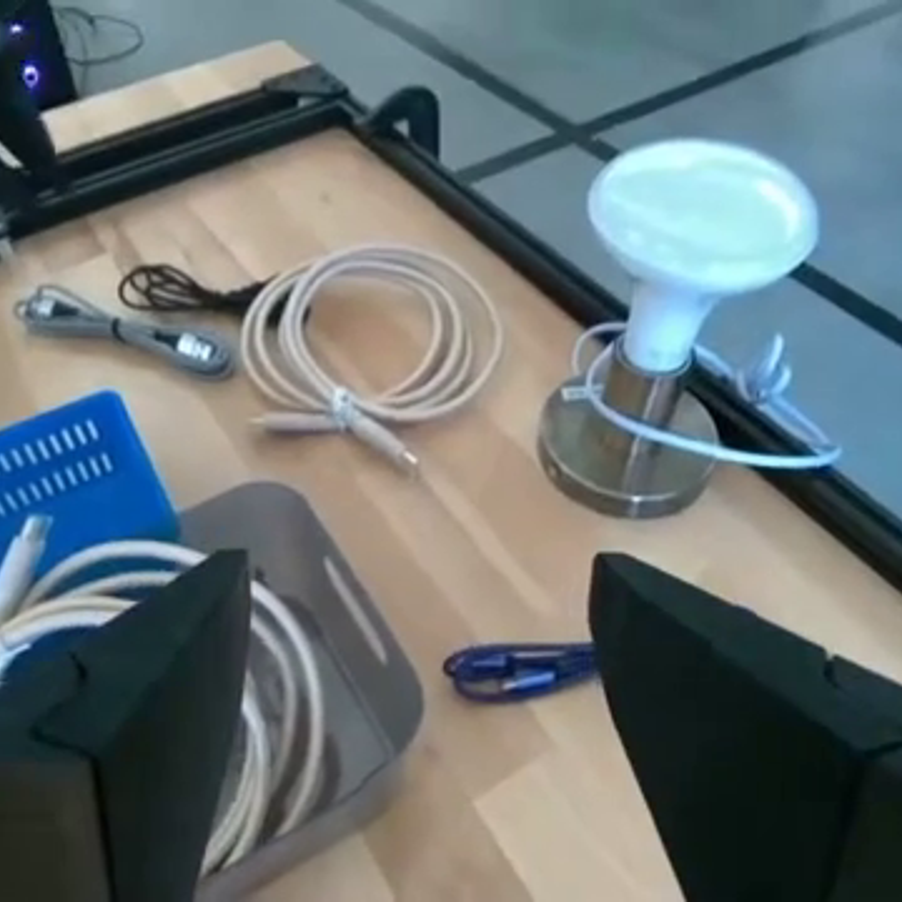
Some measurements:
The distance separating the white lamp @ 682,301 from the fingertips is 295 millimeters.
